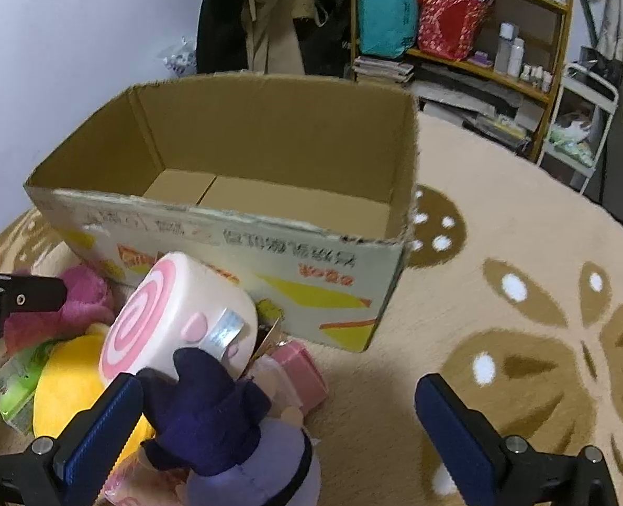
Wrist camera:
what is distance between the purple-hatted doll at [233, 448] and the pink packet at [301, 370]
In centimeters, please. A rough figure will do.
Answer: 6 cm
What is the depth value of the purple-hatted doll at [233, 448] in centimeters? A rough figure will do.
Answer: 10 cm
Depth order question: does the pink packet at [301, 370] come after the roll cushion at [170, 327] going away from the camera? (Y/N)
Answer: Y
does the patterned rug at [543, 333] sit further than 14 cm away from the lens
(Y/N)
Answer: Y
Measure the straight-line distance from the patterned rug at [543, 333] to the roll cushion at [170, 327]. In centimeters, please. A rough figure will do.
Answer: 26 cm
dist the spot at pixel [411, 363] to the spot at pixel [181, 88] in centimeters? A rough figure will do.
Answer: 27 cm
